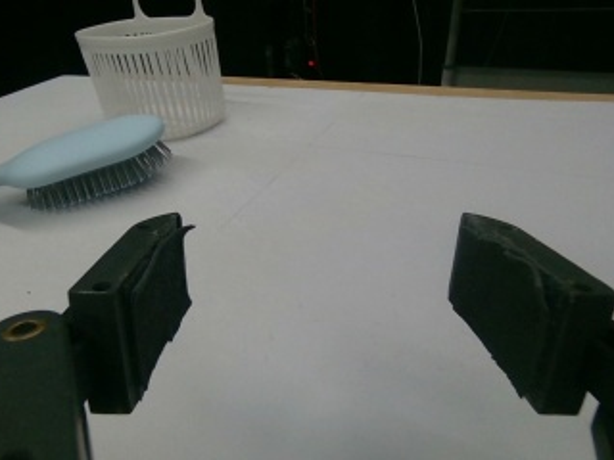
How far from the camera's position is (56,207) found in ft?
0.966

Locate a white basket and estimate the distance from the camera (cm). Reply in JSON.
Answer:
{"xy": [154, 73], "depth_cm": 34.2}

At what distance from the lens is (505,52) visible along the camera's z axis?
152.9cm

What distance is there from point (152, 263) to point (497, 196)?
24.4cm

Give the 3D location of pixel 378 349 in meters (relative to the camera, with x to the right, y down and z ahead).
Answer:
(0.030, 0.051, 0.177)

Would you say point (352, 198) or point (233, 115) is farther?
point (233, 115)

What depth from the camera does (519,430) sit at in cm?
14.7

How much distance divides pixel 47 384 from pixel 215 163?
298 millimetres

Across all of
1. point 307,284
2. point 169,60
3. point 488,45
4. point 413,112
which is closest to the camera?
point 307,284

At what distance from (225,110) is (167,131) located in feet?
0.290

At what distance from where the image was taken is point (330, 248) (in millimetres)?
236

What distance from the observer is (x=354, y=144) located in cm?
35.0

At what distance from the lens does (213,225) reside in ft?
0.862

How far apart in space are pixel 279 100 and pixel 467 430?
0.392 m

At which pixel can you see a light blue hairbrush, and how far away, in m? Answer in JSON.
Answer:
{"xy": [77, 160], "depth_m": 0.288}

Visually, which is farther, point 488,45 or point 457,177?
point 488,45

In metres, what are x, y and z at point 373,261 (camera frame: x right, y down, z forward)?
(0.035, 0.017, 0.224)

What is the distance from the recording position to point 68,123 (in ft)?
1.496

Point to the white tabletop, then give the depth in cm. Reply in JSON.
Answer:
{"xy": [417, 192], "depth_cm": 27.9}

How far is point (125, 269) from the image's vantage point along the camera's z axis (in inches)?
2.87
